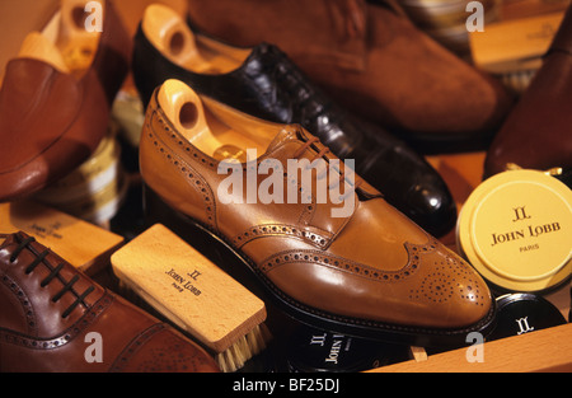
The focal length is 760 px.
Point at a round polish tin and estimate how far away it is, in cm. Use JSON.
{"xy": [524, 315], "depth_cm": 52.3}
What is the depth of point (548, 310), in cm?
52.3
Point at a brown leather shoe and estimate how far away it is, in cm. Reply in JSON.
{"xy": [305, 228], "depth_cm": 50.4}
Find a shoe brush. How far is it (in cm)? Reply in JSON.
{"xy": [193, 295], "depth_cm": 51.0}
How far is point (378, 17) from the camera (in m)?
0.694
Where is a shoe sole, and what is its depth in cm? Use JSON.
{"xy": [289, 303], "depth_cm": 51.5}
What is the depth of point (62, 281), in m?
0.488
